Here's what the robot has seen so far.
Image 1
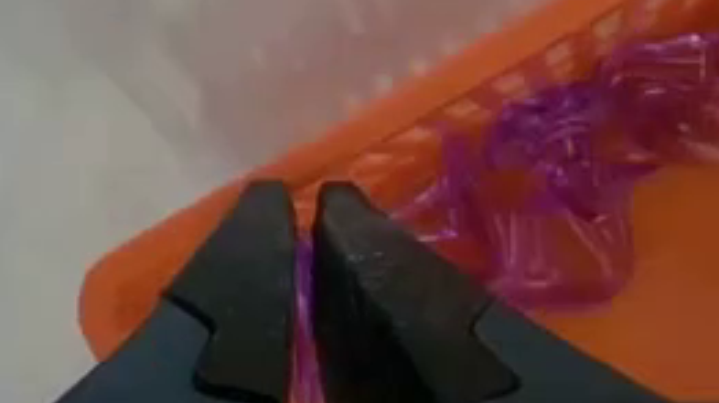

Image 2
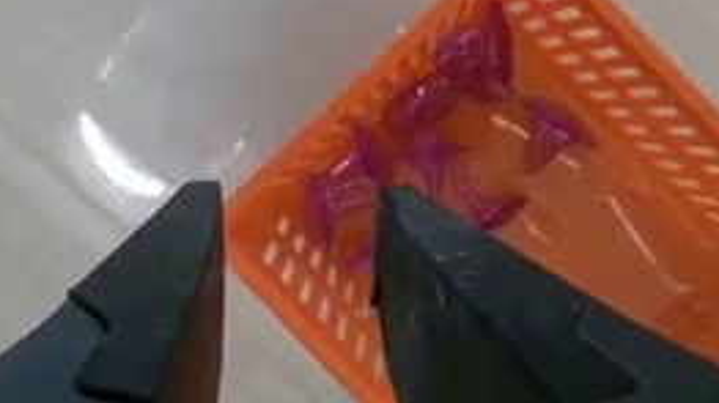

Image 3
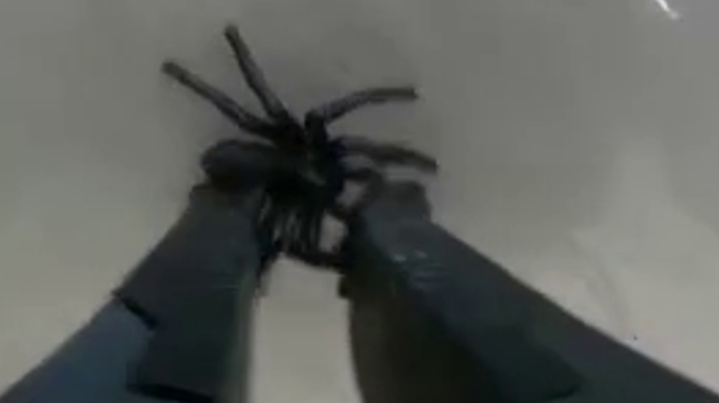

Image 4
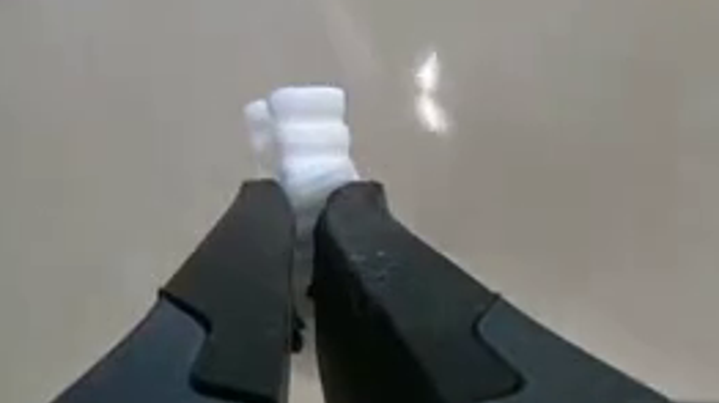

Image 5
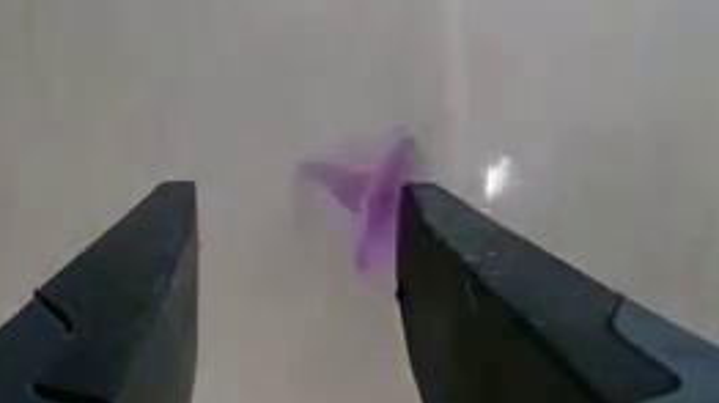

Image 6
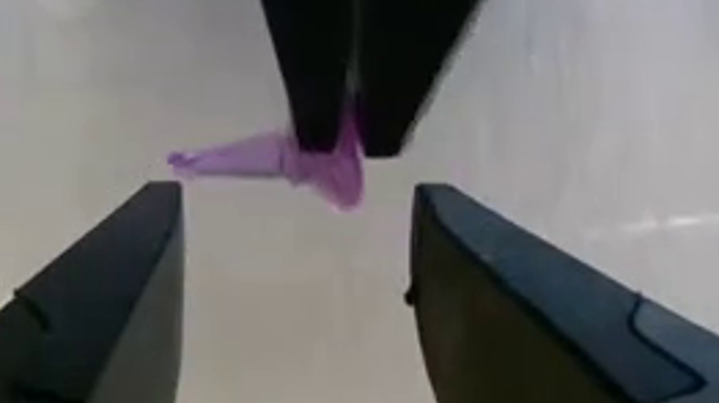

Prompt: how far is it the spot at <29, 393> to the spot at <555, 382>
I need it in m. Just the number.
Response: 0.042

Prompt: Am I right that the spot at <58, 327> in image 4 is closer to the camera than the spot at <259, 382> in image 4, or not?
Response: nope

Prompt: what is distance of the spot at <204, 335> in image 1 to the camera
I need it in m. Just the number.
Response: 0.069

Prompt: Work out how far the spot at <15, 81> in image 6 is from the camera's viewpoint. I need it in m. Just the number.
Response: 0.327

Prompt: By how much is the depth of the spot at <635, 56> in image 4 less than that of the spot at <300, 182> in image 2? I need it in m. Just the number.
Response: 0.078

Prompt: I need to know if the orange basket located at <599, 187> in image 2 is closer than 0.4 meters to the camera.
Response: yep

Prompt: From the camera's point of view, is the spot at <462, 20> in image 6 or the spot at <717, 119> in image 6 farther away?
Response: spot at <717, 119> in image 6

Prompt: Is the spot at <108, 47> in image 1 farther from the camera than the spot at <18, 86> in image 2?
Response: nope

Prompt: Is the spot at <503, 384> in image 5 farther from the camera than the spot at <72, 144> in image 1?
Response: nope

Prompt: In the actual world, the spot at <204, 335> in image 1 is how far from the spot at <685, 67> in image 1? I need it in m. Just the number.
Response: 0.106

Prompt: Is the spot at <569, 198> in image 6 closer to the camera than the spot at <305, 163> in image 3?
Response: nope

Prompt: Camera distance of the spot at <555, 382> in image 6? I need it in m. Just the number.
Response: 0.078

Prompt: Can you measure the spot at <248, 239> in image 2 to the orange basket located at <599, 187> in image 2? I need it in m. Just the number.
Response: 0.110

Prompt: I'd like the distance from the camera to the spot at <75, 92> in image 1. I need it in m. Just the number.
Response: 0.148

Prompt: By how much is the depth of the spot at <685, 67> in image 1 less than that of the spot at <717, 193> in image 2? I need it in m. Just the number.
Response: 0.110

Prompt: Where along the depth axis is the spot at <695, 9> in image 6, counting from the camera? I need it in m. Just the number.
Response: 0.381

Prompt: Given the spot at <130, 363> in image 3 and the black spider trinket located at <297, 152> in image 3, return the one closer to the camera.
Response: spot at <130, 363> in image 3

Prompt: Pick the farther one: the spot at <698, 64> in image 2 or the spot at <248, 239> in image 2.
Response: spot at <698, 64> in image 2

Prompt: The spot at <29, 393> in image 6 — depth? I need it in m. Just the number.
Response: 0.060

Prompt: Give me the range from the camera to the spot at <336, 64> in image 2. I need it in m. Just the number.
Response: 0.274

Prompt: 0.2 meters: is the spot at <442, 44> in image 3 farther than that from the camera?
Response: nope

